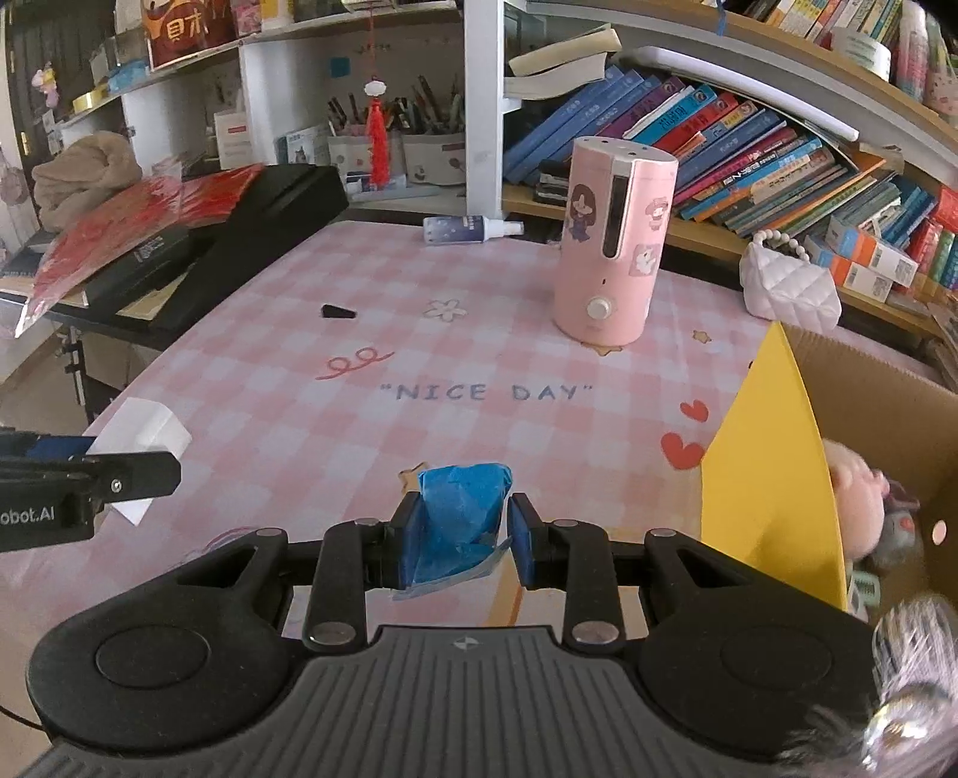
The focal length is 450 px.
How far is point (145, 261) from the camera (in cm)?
40.8
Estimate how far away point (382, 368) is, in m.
0.346
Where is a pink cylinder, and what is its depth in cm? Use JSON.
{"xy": [620, 182], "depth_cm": 26.7}
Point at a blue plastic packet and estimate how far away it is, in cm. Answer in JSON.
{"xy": [460, 514], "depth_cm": 13.2}
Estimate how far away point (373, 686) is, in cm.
4.7
